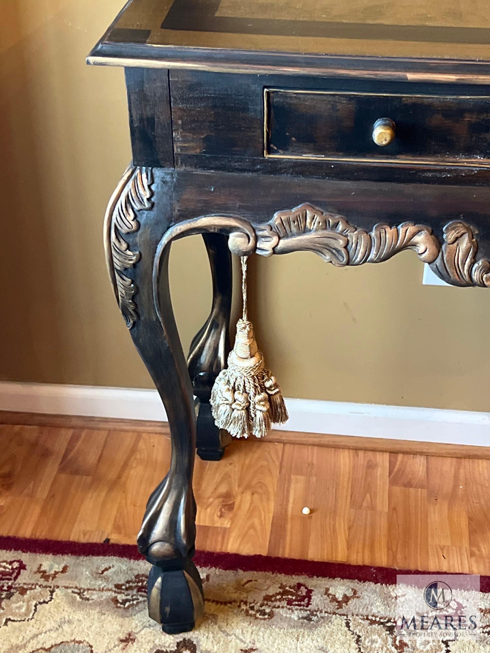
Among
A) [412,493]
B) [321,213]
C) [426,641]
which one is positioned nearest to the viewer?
[321,213]

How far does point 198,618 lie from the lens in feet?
3.41

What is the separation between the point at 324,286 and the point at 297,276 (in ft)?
0.16

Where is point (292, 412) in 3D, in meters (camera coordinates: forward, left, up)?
(1.34, -0.09, -0.17)

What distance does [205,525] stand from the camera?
119cm

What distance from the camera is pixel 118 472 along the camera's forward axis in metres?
1.29

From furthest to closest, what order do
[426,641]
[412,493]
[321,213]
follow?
[412,493] → [426,641] → [321,213]

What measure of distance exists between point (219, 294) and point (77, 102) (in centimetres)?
38

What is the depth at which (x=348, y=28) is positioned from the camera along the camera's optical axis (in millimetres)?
679

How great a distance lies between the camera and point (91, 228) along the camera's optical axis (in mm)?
1200

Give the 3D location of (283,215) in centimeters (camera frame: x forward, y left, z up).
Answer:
(72, -4, 11)

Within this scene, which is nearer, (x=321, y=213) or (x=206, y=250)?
(x=321, y=213)

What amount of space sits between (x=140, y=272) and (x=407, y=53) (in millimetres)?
355

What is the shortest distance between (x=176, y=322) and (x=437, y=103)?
743mm

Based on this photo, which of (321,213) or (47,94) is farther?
(47,94)

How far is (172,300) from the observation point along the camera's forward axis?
1256 mm

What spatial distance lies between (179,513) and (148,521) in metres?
0.04

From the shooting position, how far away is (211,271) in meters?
1.16

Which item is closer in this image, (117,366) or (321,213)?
(321,213)

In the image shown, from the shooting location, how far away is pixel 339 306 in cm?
122

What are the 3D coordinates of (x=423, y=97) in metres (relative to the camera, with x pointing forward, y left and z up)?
(0.65, -0.17, 0.21)

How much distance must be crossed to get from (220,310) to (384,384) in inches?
13.5

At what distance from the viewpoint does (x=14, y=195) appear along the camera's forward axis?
1.18m
